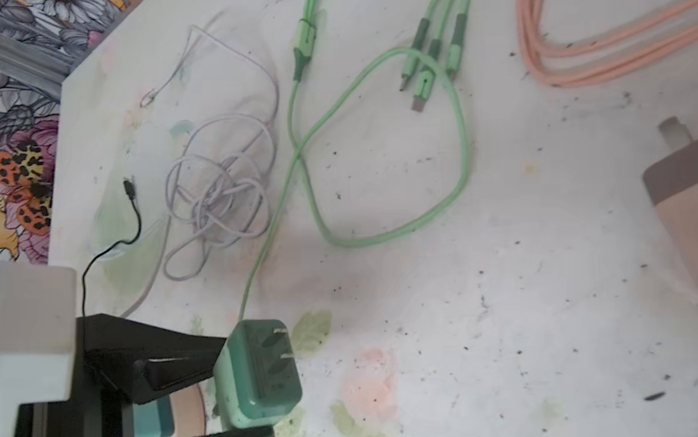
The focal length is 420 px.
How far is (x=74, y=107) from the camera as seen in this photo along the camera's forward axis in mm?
687

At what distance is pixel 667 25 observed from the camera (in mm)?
208

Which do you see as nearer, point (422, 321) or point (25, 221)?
point (422, 321)

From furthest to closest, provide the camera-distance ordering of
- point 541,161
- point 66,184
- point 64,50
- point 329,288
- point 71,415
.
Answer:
point 64,50 → point 66,184 → point 329,288 → point 541,161 → point 71,415

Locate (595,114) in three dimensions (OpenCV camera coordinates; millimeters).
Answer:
(118, -44, 218)

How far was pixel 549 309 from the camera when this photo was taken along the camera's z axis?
0.684 feet

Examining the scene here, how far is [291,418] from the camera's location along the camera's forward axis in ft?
0.967

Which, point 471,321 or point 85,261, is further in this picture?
point 85,261

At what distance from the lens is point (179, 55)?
1.611 ft

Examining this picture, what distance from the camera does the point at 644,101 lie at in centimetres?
20.7

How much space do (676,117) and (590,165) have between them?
0.035 m

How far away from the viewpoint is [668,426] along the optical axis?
17.1 centimetres

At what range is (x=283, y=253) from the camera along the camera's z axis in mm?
333

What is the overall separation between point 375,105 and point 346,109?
0.026 metres

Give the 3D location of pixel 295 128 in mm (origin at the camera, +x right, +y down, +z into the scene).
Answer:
(-45, -64, 351)

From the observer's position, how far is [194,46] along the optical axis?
18.66 inches

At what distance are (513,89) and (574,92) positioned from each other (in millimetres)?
31

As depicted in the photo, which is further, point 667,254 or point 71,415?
point 667,254

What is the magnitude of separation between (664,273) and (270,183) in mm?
271

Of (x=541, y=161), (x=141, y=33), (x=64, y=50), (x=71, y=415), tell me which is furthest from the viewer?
(x=64, y=50)

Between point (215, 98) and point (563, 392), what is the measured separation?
1.256ft

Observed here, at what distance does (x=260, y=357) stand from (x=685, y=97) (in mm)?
215

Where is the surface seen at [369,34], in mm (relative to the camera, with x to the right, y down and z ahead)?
(13, -117, 320)
